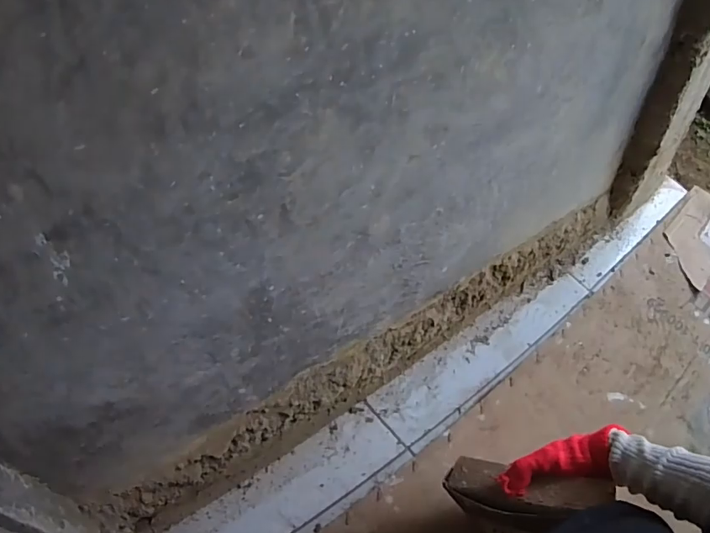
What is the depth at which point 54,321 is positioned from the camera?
1.060 ft

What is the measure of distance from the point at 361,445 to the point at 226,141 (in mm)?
467

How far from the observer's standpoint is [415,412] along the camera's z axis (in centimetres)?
67.8

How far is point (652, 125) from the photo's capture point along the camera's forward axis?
2.353ft

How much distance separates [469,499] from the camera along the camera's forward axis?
0.487 m

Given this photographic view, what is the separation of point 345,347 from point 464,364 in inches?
7.52

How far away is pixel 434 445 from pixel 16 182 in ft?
1.874

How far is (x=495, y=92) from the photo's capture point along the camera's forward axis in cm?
45.0

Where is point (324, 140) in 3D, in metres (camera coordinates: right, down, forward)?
(-0.024, -0.092, 0.372)

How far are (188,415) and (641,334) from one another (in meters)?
0.664

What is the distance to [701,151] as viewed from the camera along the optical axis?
107.4 cm

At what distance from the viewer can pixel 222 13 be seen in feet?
0.836

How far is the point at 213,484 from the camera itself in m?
0.607

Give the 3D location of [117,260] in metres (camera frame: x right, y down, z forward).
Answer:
(-0.164, -0.002, 0.330)

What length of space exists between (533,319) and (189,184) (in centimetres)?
59.4

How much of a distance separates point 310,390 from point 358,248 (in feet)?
0.721

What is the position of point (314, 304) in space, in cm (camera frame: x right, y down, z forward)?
(-4.2, 3.8, 52.5)

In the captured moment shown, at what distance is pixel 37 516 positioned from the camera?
396 mm
